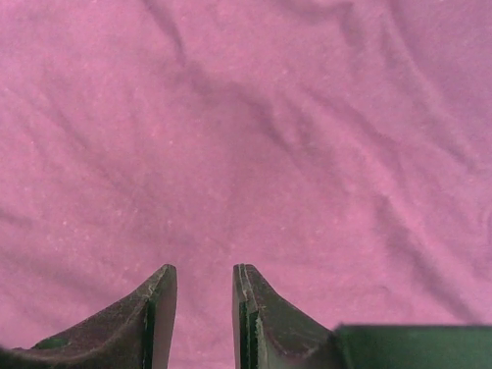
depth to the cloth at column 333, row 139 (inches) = 8.0
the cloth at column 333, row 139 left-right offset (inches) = 2.7 right
